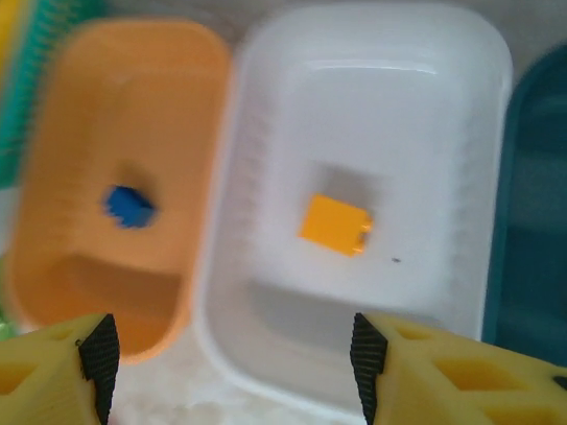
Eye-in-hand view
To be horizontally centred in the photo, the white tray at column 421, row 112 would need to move left.
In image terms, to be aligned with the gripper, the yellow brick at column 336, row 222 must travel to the left.
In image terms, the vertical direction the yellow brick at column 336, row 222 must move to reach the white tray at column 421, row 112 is up.
